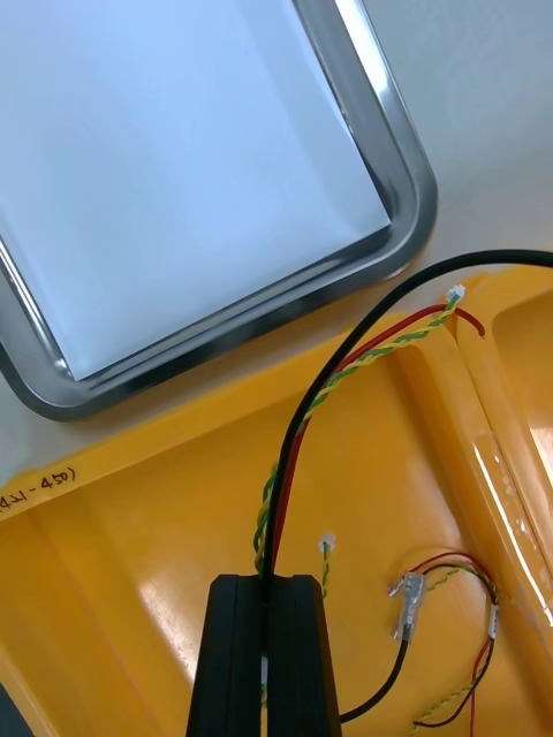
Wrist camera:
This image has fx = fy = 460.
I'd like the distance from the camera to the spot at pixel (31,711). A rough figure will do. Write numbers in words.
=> Twenty-six centimetres
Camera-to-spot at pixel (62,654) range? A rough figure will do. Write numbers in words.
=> Twenty-nine centimetres
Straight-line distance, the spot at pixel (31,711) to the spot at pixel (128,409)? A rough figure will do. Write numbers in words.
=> Eighteen centimetres
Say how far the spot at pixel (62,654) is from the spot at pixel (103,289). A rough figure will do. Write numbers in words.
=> Twenty-three centimetres
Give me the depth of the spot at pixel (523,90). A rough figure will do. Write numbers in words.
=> Twenty-four centimetres
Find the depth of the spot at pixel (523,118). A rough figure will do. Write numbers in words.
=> Twenty-four centimetres
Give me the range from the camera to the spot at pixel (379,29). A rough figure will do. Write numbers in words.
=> Twenty-four centimetres
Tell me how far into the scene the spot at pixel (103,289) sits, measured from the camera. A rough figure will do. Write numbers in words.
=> Twenty-seven centimetres
